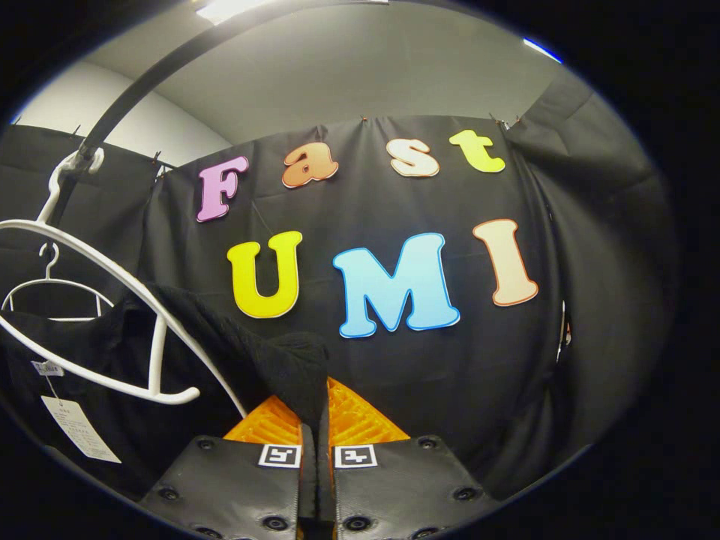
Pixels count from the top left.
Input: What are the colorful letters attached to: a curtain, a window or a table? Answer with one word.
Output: Curtain
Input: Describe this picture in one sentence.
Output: A gripper with orange fingers holds part of a black garment near white hangers, in front of a black curtain with colorful letters spelling "Fast UMI".
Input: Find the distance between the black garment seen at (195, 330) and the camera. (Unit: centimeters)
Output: ~12.2 centimetres.
